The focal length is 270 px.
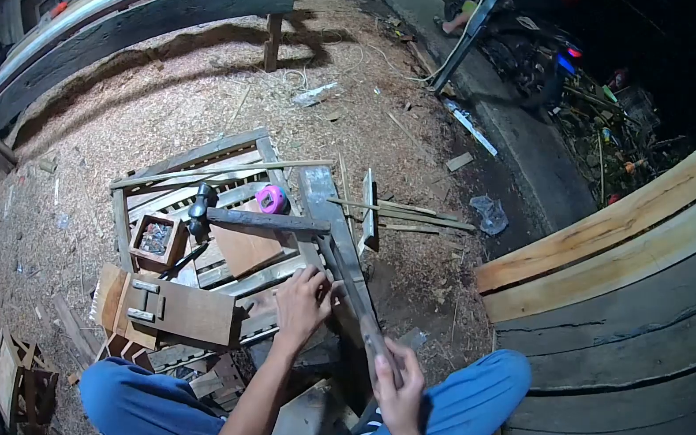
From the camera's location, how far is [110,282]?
1.205 feet

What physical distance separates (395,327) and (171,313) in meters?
0.751

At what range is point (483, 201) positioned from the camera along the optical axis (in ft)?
4.142

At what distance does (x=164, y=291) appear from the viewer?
0.384m

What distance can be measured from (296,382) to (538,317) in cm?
86.7

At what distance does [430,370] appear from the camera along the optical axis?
0.850 meters

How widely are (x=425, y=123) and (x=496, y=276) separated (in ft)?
2.775

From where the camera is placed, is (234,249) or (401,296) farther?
(401,296)

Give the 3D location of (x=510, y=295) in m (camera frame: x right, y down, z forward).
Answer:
(0.621, 0.286, 0.868)

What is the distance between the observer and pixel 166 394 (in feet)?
0.758

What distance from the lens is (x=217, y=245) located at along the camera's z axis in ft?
1.594

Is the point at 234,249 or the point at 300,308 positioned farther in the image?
the point at 234,249

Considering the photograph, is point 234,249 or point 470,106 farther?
point 470,106

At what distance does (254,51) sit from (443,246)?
135.0 centimetres

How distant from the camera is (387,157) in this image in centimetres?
116.2

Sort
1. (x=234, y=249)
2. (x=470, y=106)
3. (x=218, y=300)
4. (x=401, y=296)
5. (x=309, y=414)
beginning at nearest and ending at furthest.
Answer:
(x=218, y=300) < (x=234, y=249) < (x=309, y=414) < (x=401, y=296) < (x=470, y=106)

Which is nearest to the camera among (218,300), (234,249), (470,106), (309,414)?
(218,300)

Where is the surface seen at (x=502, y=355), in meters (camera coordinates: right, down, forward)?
(0.288, 0.249, 0.396)

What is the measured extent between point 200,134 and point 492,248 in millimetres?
1405

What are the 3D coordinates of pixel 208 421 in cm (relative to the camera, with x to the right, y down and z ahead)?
(-20.0, 28.6, 26.7)

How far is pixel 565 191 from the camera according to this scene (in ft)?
4.794

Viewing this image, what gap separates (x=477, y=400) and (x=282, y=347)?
1.120 ft

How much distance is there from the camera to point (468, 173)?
4.305 ft
